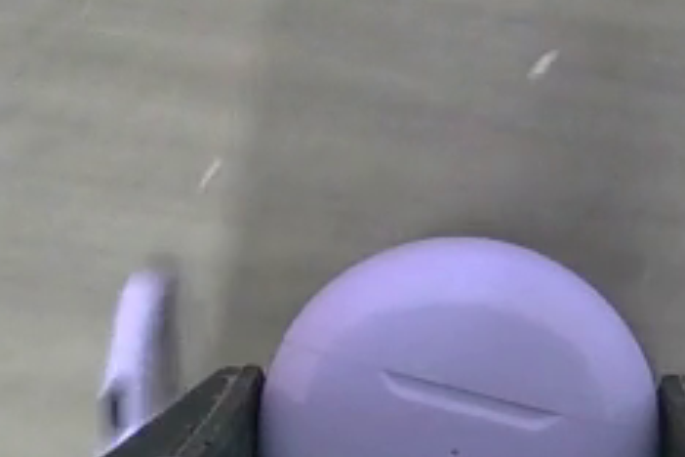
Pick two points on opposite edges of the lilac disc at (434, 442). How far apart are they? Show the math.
Real span: about 4.6 cm
Edges: (261, 442), (657, 442)
Apparent span = 657 - 261 = 396 px
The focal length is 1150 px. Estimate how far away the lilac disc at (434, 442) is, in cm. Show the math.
Distance = focal length * real span / apparent span = 1150 * 4.6 / 396 = 13.4 cm
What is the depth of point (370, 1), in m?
0.165
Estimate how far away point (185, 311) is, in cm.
16.5
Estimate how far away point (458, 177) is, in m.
0.164
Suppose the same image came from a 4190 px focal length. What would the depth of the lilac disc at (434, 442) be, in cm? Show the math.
Distance = focal length * real span / apparent span = 4190 * 4.6 / 396 = 48.7 cm
